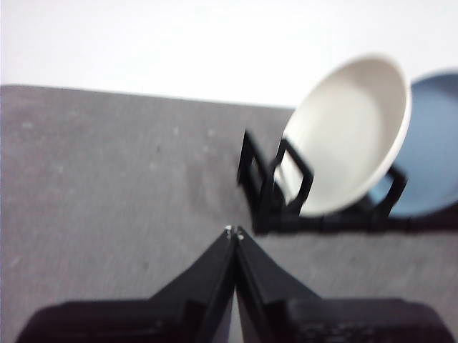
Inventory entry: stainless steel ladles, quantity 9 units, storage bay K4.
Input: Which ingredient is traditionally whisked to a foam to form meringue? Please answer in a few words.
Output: Egg whites
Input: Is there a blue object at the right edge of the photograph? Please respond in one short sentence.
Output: Yes, a blue object is visible at the right edge.
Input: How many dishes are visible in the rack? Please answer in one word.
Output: Two
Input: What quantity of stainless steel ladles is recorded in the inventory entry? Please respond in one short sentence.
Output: The recorded quantity is 9 units.
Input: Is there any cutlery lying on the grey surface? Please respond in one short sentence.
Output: No, there is no cutlery visible on the grey surface.
Input: Compute the distance along the gripper's forward axis from the finger tips to the plate located at [350, 131]. In mm, please. Answer in a sentence.
Output: Only counting the approach direction, the plate located at [350, 131] is forward of the fingertip plane by 285 mm.
